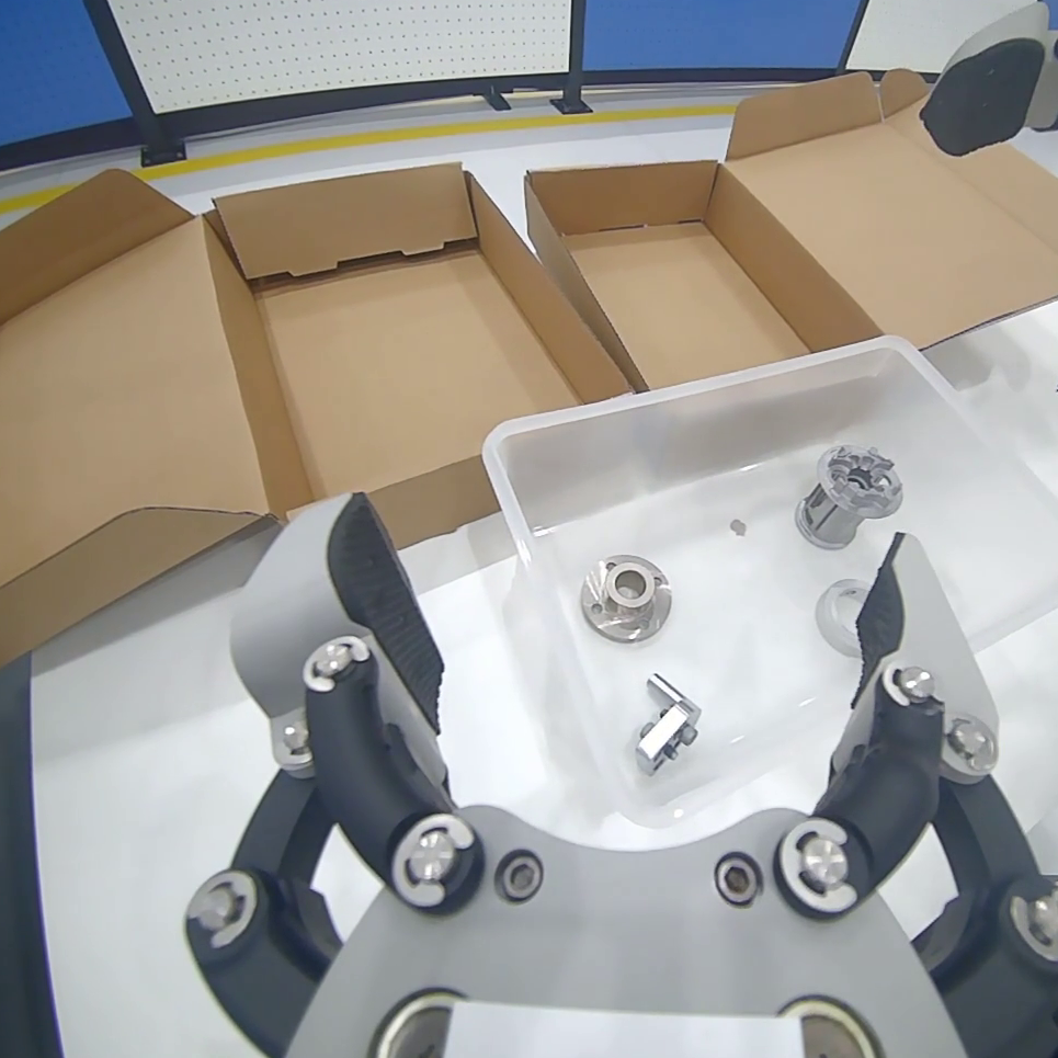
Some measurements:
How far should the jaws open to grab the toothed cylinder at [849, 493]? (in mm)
It measures about 49 millimeters.
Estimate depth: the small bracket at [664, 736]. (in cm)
Roughly 27.6 centimeters from the viewpoint.
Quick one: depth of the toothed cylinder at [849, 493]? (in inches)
It's about 13.2 inches away.
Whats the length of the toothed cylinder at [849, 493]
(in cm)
I'd put the toothed cylinder at [849, 493] at 7.5 centimeters.
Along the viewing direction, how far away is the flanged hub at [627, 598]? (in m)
0.333 meters.
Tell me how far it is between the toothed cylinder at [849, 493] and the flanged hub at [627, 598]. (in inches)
I'd say 6.2 inches.
